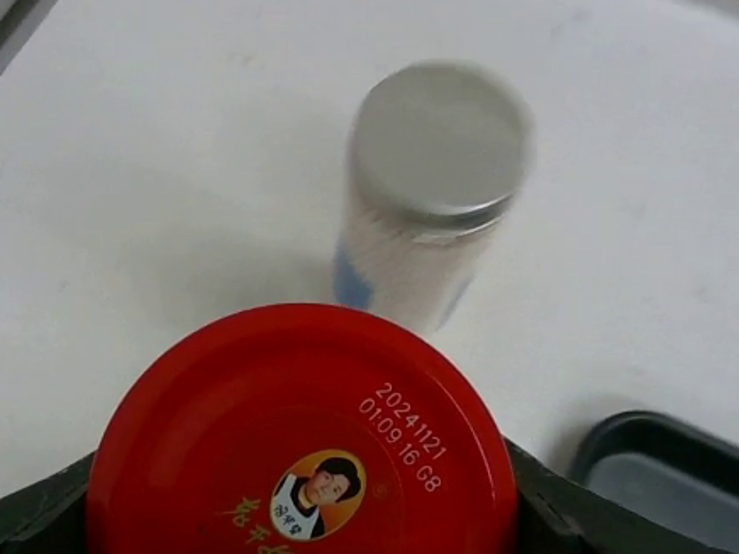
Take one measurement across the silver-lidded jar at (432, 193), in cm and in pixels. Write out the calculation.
Real span ~ 5.1 cm
Edge pixels: (348, 162), (499, 219)
Span in the image = sqrt((499 - 348)**2 + (219 - 162)**2) = 161 px
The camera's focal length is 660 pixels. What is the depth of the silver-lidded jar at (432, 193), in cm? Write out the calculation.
Distance = focal length * real span / span in the image = 660 * 5.1 / 161 = 20.9 cm
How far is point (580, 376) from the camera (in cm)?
34.6
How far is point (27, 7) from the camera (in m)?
0.405
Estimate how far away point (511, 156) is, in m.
0.207
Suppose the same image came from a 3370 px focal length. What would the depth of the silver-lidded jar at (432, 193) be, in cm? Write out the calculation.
Distance = focal length * real span / span in the image = 3370 * 5.1 / 161 = 106.8 cm
